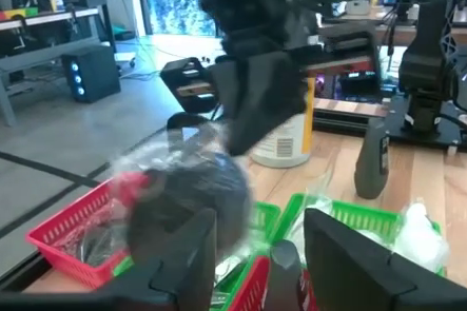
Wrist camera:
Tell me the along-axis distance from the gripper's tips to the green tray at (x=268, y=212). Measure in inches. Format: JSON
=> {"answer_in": 9.6}
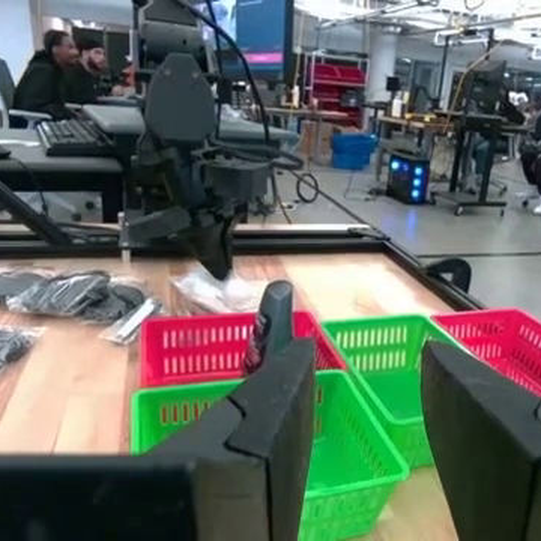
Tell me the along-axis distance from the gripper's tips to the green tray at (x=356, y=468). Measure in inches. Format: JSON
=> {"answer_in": 6.9}
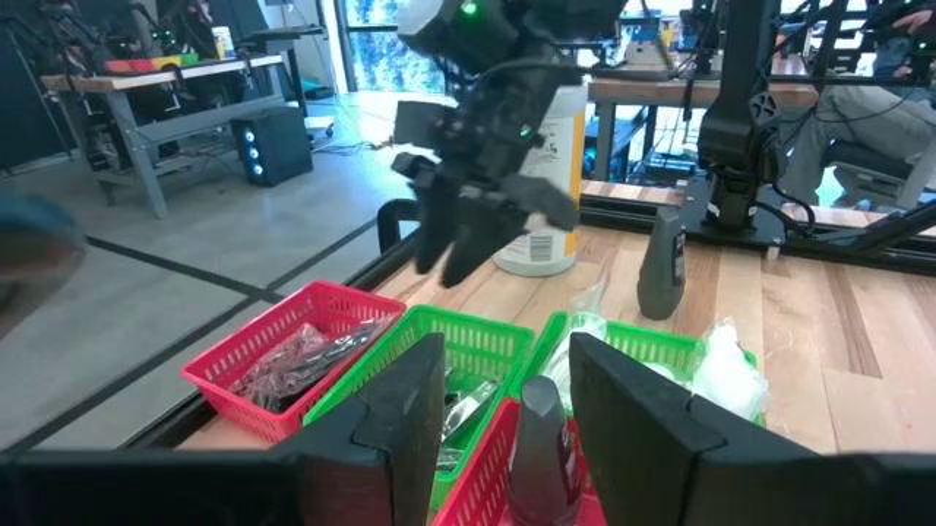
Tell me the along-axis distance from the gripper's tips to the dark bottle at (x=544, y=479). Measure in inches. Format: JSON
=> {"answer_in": 3.8}
